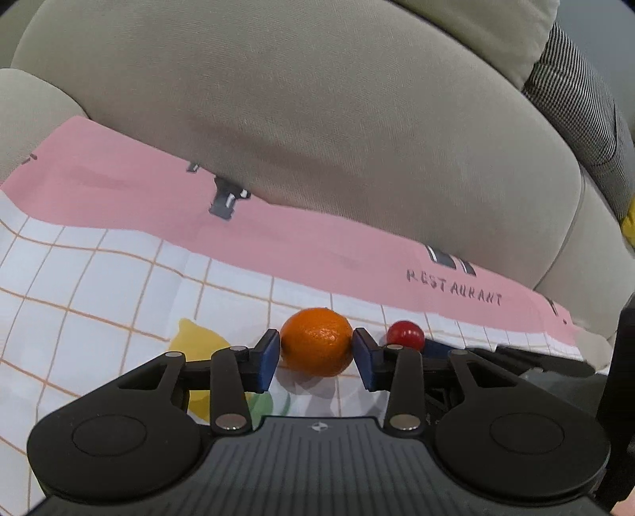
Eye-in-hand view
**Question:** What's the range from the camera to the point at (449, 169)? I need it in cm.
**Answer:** I'd estimate 32.2cm.

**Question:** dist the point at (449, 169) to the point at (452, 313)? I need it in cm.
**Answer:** Straight line: 17.1cm.

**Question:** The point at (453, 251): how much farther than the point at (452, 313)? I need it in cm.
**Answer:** My estimate is 9.2cm.

